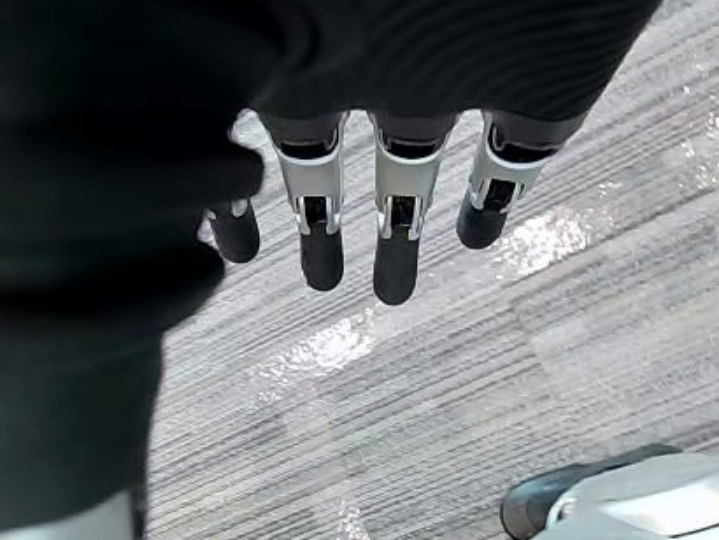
Question: please estimate depth for the point at (679, 162)
A: 1073 mm
B: 265 mm
C: 2160 mm
D: 533 mm
Answer: D: 533 mm

Question: How far off is the point at (539, 490) from the point at (632, 400)?
A: 126 mm
B: 253 mm
C: 1025 mm
D: 509 mm
Answer: A: 126 mm

Question: What's the depth of the point at (704, 227) in this frame?
A: 513 mm
B: 270 mm
C: 975 mm
Answer: A: 513 mm

Question: Order the point at (276, 402) and the point at (679, 442) by distance to the camera: which is closest?
A: the point at (679, 442)
B: the point at (276, 402)
Answer: A: the point at (679, 442)

